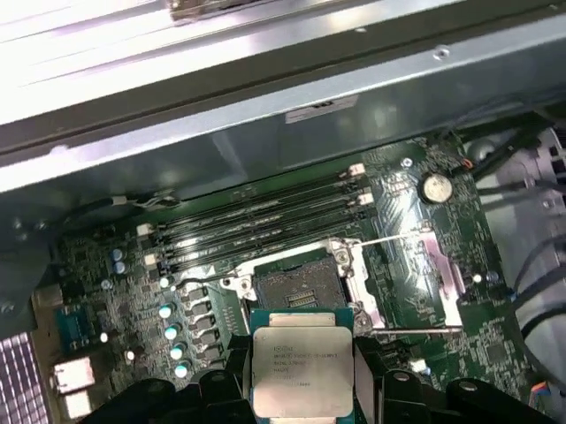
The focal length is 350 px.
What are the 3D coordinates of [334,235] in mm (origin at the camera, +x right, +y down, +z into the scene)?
(38, 13, 249)

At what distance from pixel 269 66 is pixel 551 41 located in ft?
0.281

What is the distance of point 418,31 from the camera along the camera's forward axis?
4.01 inches

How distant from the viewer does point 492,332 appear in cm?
24.7

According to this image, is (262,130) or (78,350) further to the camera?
(78,350)

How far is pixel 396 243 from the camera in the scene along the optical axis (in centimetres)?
25.0

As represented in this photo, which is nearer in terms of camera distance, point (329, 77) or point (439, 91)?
point (329, 77)

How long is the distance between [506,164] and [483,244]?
71 millimetres

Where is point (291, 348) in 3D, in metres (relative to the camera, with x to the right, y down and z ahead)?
(0.004, 0.057, 0.151)

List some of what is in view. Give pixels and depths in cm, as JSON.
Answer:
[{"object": "case wall", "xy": [293, 106], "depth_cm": 10.2}, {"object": "open socket", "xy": [296, 291], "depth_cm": 24.4}, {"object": "cpu", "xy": [302, 364], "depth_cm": 15.1}]

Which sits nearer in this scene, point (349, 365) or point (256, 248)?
point (349, 365)

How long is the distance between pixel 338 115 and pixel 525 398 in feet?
0.800

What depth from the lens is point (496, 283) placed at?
0.248 m

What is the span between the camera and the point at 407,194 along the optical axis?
25.2cm

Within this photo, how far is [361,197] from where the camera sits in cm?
23.5

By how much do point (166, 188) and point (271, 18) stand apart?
16.8 cm

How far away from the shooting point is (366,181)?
0.774ft

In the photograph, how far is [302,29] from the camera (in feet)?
0.915
